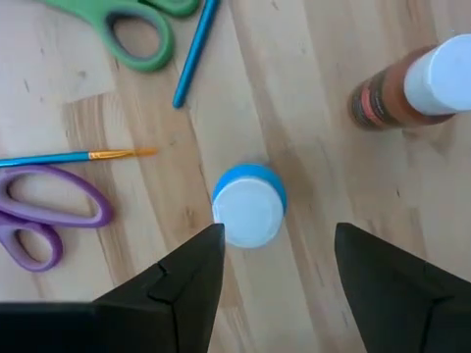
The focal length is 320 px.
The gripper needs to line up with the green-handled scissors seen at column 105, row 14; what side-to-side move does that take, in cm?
left by 10.5
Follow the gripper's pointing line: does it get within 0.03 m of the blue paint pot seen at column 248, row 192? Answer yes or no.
Yes.
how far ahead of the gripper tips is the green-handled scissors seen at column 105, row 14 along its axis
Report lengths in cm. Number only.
12.8
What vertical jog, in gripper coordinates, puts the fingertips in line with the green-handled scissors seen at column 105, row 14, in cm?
up by 8.6
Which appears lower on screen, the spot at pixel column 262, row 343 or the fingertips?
The spot at pixel column 262, row 343.
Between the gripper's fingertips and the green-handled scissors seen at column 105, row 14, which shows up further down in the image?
The gripper's fingertips.
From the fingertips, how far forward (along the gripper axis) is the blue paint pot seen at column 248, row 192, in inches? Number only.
0.5
